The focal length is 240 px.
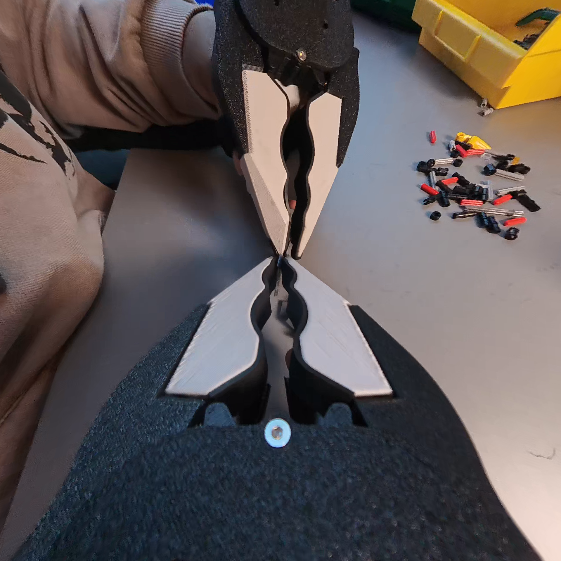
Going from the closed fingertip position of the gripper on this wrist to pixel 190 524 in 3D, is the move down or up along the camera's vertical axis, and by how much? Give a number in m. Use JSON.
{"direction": "down", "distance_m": 0.056}

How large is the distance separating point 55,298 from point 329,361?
0.642 feet

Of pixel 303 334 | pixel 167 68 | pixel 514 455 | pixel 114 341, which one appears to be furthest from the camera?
pixel 167 68

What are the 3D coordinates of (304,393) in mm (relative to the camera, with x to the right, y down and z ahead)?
(8, 35, 73)

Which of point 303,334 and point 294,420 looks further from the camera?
point 294,420

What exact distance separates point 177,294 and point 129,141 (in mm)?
213

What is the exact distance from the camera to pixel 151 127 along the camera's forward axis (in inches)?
10.31

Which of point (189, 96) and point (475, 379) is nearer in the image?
point (475, 379)

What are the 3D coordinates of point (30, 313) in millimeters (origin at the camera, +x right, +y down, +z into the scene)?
(-163, 22, 153)

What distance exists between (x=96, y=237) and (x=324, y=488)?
0.251m

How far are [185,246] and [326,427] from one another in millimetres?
194

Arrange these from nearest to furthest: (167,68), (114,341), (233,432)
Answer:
(233,432), (114,341), (167,68)

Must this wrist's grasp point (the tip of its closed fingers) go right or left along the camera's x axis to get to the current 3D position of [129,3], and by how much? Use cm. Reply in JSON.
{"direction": "left", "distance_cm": 11.1}

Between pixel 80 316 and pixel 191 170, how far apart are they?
175 mm

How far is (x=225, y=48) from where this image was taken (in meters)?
0.118

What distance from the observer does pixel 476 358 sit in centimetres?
15.3

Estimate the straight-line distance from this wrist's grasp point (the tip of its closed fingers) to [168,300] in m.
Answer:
0.099

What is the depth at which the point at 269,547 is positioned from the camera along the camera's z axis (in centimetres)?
3.8

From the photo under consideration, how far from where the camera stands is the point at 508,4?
335mm

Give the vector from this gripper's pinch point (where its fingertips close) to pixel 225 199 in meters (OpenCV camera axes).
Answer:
(-0.054, -0.066, 0.080)

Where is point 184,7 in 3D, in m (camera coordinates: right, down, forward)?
(-0.069, -0.197, 0.170)

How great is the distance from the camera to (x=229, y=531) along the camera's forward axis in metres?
0.039

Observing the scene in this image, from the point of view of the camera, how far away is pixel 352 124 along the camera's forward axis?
0.502ft

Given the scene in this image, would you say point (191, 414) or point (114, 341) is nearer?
point (191, 414)

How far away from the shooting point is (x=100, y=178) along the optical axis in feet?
0.928

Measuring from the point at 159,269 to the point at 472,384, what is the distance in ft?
0.789

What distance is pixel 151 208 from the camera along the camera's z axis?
23.4 cm
